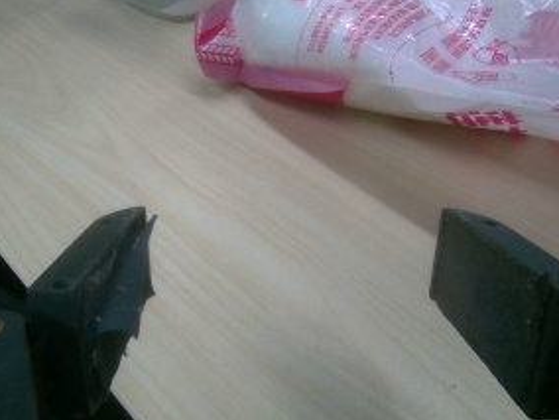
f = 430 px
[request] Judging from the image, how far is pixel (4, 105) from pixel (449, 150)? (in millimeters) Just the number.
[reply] 224
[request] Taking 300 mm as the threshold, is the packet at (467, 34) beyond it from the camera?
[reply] no
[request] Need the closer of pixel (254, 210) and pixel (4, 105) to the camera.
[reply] pixel (254, 210)
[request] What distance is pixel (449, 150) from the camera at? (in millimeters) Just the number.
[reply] 190
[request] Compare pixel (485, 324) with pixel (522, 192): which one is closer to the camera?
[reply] pixel (485, 324)
